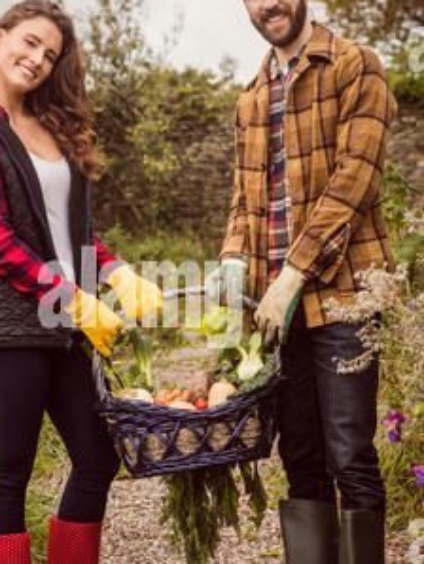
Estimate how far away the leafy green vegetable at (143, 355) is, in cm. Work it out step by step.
Edge pixels: (136, 326), (152, 391)
Physical span ≈ 19.7 cm
Span in the image = sqrt((152 - 136)^2 + (391 - 326)^2) = 67 px
Focal length ≈ 870 px
Distance = focal length * physical span / span in the image = 870 * 19.7 / 67 = 255.8 cm
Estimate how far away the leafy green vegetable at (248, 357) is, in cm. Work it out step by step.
Edge pixels: (252, 334), (251, 379)
Physical span ≈ 12.5 cm
Span in the image = sqrt((252 - 251)^2 + (379 - 334)^2) = 45 px
Distance = focal length * physical span / span in the image = 870 * 12.5 / 45 = 241.7 cm
